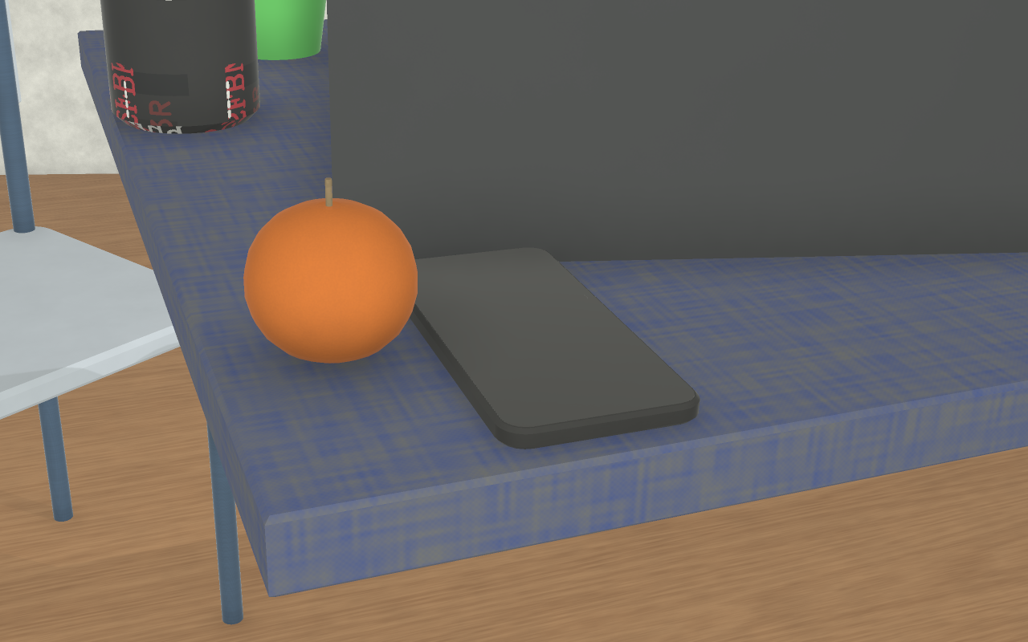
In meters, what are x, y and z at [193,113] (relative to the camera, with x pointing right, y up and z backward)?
(-0.183, 0.118, -0.738)

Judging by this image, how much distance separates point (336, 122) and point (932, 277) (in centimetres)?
27.2

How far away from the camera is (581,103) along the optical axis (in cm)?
55.4

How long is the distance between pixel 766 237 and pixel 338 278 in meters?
0.228

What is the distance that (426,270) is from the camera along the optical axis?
0.547 meters

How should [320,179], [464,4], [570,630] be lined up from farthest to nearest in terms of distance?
[570,630]
[320,179]
[464,4]

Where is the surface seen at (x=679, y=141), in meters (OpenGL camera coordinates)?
(0.073, 0.079, -0.567)

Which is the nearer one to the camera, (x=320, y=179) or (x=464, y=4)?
(x=464, y=4)

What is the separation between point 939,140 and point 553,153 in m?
0.176

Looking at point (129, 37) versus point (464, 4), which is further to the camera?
point (129, 37)

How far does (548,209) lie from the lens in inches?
22.53

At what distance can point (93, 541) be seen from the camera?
1.888 metres

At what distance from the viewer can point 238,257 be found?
0.577 m

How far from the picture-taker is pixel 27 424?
2192 millimetres

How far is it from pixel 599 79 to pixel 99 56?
1.626ft

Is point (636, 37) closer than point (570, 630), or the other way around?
point (636, 37)

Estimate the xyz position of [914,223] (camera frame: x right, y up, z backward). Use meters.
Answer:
(0.185, 0.045, -0.598)

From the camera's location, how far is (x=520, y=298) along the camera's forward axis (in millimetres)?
524

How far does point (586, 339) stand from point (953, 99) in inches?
8.50

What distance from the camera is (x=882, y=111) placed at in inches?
22.55

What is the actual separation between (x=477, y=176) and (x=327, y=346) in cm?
13.5

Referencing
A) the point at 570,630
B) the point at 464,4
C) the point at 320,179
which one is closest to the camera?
the point at 464,4

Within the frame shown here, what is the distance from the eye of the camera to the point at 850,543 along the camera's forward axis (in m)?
1.939
